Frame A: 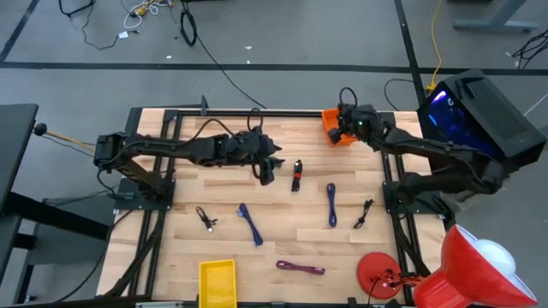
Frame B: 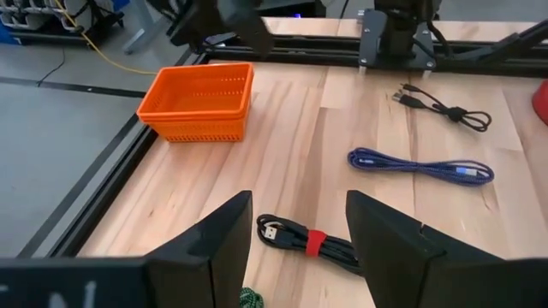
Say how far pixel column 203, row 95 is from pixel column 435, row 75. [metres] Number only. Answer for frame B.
0.407
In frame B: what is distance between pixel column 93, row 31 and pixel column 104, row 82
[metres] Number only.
0.701
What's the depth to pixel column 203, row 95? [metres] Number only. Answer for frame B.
0.475
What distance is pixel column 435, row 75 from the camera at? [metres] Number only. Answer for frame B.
0.481
